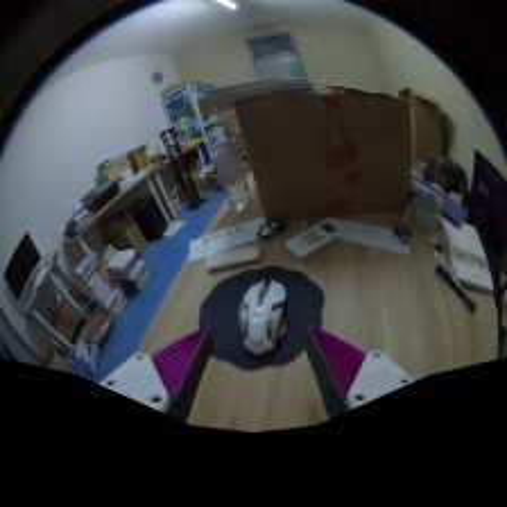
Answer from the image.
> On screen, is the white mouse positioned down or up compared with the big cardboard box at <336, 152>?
down
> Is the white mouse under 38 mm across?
No
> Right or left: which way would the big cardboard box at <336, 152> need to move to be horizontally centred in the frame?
left
